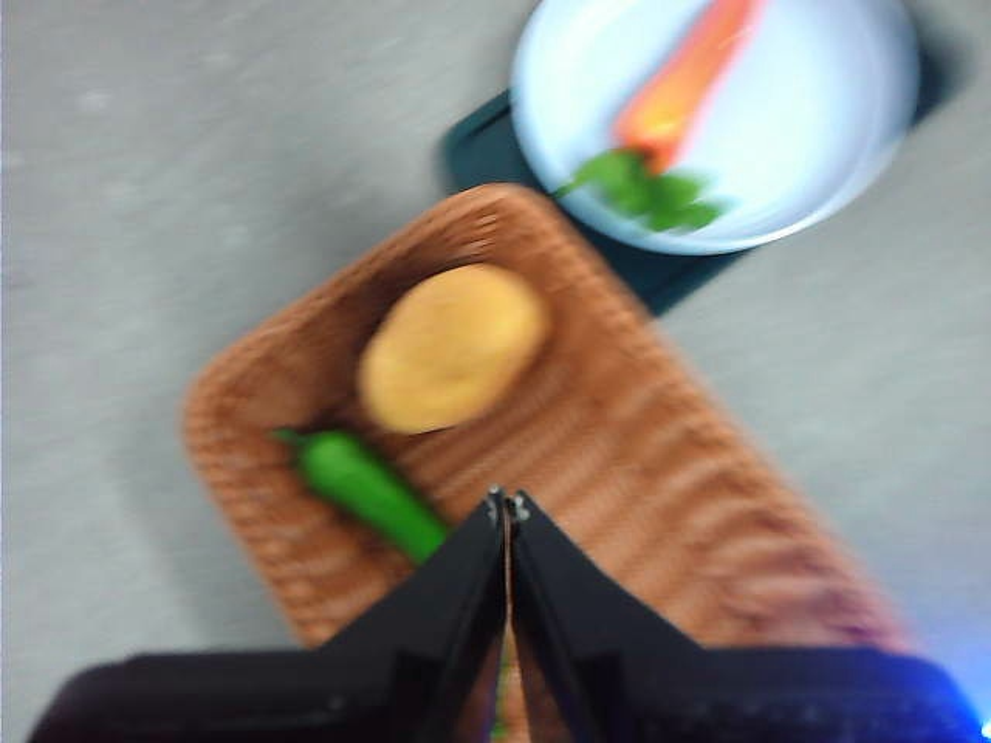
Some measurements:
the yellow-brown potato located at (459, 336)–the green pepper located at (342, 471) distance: 86 mm
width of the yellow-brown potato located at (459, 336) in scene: 64 mm
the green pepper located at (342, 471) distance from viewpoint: 329 mm
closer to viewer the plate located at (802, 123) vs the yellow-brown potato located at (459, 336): the yellow-brown potato
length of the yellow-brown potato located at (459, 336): 95 mm
